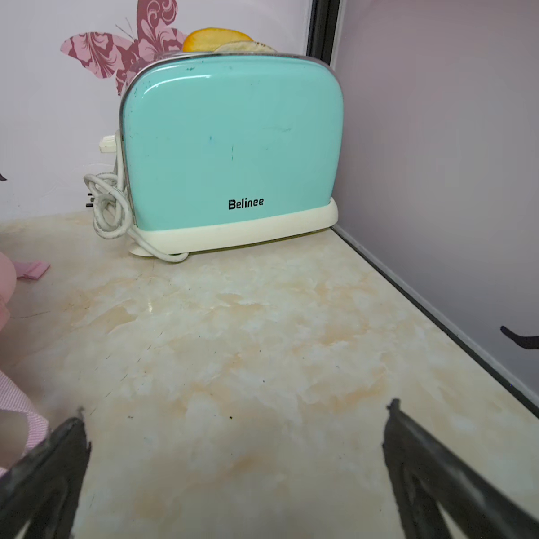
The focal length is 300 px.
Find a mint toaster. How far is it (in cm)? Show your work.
Location: (227, 139)
Edge pixels: (117, 156), (338, 156)
Size in the image = 338 − 117 = 221 px
Actual size ≈ 25.2 cm
Depth = focal length × actual size ÷ size in the image = 300 × 25.2 ÷ 221 = 34.2 cm
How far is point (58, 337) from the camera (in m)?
0.272
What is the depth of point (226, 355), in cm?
25.8
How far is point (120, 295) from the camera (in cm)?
31.7
